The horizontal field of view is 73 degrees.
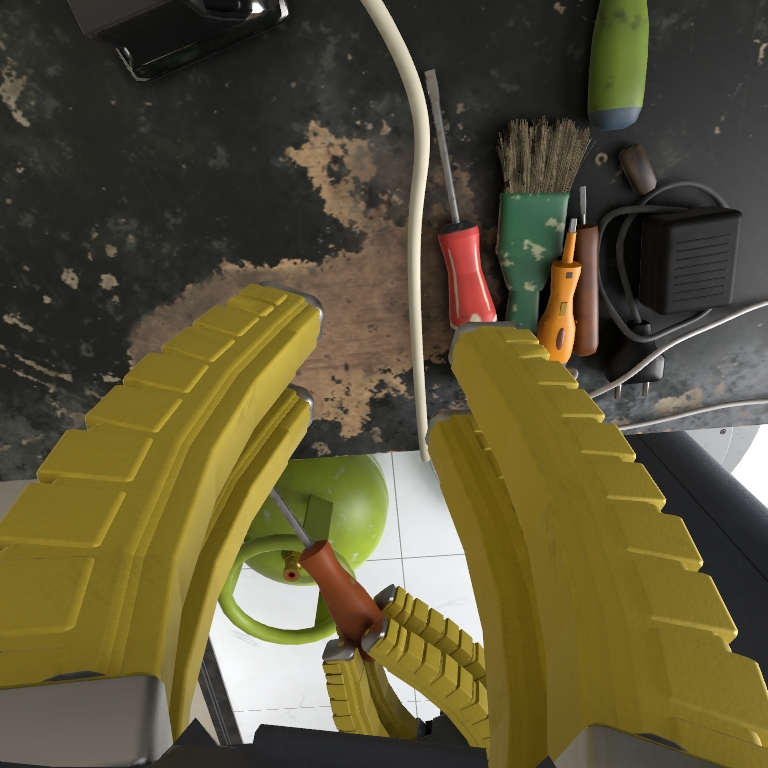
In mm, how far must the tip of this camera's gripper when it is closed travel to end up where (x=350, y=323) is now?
212

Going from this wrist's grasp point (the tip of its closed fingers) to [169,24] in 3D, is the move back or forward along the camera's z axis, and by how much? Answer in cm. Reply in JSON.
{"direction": "forward", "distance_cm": 6.8}

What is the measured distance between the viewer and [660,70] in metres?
0.29

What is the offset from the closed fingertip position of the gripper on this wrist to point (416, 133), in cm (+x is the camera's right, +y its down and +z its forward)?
(1.6, -11.5, 9.2)

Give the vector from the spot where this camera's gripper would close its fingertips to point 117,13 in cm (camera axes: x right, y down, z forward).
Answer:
(-9.8, -13.7, 4.6)

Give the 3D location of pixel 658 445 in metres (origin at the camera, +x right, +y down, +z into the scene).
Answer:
(0.311, 0.070, 0.587)

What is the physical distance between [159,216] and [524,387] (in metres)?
0.29

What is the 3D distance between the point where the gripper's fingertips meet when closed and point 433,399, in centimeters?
23.3

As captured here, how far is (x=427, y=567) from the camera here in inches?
39.44

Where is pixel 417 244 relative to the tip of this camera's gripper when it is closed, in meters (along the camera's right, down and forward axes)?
(0.020, -0.076, 0.137)

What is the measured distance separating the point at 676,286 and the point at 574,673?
30.2cm

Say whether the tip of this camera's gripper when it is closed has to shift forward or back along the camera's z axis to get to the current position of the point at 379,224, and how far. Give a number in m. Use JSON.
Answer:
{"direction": "forward", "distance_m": 0.180}

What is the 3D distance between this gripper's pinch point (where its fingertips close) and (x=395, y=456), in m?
0.76

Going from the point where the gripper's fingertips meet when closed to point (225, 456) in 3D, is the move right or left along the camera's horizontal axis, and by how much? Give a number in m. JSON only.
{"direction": "left", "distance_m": 0.027}

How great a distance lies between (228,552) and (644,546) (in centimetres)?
7.9

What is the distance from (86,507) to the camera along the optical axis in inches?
2.74

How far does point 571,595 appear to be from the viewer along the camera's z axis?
0.07 metres

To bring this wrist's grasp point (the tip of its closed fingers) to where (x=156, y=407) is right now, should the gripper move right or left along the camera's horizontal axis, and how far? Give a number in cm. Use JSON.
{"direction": "left", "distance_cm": 3.7}

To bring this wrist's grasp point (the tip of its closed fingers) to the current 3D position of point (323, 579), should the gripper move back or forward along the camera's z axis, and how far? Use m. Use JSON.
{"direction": "forward", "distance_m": 0.157}

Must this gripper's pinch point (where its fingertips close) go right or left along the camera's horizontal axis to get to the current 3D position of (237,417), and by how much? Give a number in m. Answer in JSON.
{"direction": "left", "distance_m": 0.025}
